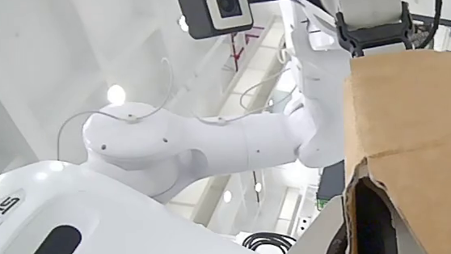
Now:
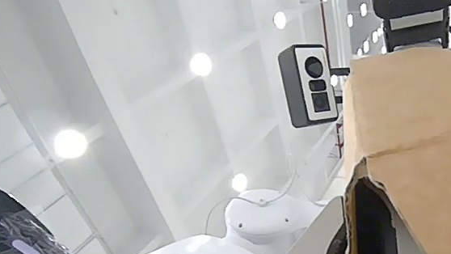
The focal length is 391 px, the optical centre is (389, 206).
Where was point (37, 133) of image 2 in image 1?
out of view
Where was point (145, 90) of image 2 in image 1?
out of view
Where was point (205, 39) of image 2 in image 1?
out of view
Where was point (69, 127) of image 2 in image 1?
out of view
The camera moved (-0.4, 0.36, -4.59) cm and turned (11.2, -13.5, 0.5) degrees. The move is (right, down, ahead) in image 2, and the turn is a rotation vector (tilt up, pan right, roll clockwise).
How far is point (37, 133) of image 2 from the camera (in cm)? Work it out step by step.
Match in image 1: out of view, so can't triangulate
Depth by eye ≈ 294.8 cm
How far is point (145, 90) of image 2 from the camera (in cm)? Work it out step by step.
Match in image 1: out of view, so can't triangulate
Depth by eye ≈ 376.3 cm
